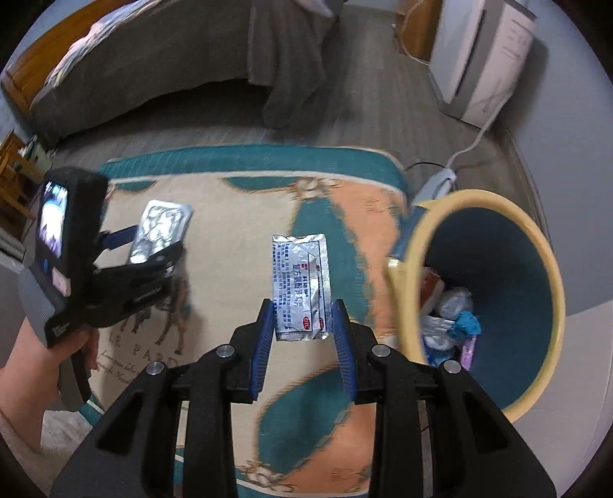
Query: Report the longest visible dimension of the silver medicine sachet.
Result: 56 mm
Query: Tell me how wide the silver medicine sachet is.
Result: 30 mm
Query: Estimate, in the real 3D scene, the distance from the cloth near column 237, row 230 to the silver medicine sachet near column 300, row 287.
Result: 145 mm
